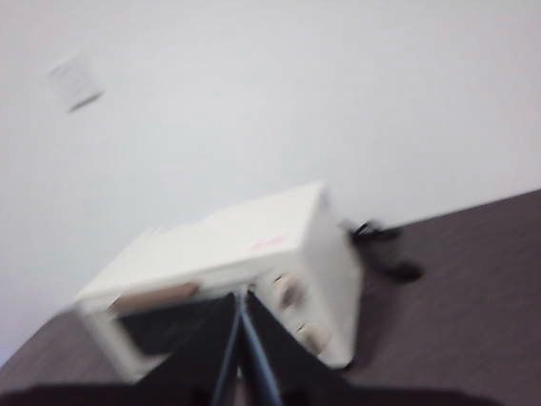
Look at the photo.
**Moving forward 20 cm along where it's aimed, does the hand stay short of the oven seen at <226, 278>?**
Yes

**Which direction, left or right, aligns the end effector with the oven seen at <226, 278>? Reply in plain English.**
For the oven seen at <226, 278>, it's left.

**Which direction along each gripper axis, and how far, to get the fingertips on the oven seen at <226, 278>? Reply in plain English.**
The gripper should go 2.1 cm to the left, 18.8 cm down and 35.0 cm forward.

